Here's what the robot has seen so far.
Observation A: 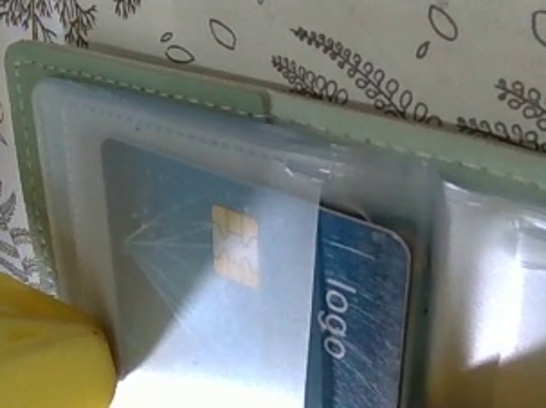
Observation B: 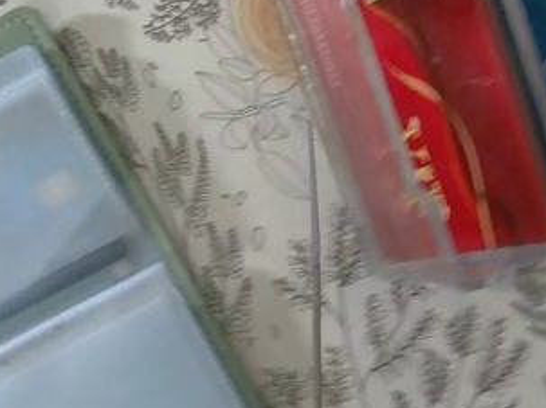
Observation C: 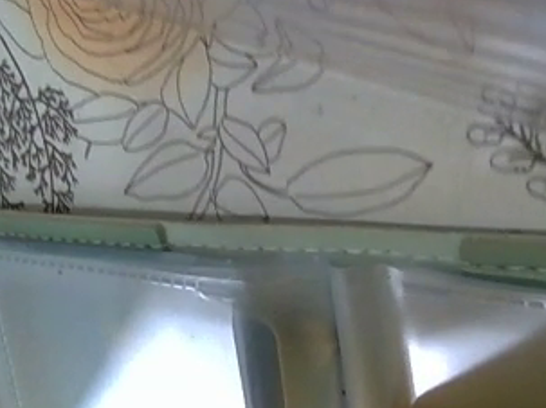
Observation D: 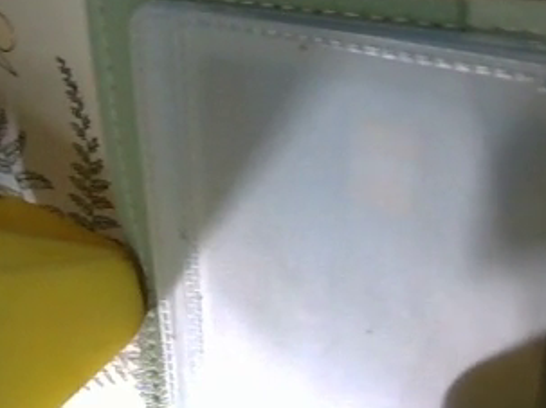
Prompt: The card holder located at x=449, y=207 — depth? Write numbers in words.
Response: three inches

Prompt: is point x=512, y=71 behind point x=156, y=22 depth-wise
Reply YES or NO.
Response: NO

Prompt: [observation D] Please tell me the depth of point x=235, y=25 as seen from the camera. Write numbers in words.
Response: four inches

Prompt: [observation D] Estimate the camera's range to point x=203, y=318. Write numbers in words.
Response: five inches

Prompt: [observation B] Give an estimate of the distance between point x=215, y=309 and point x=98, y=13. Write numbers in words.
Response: four inches

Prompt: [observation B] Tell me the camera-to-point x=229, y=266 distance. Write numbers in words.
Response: eight inches

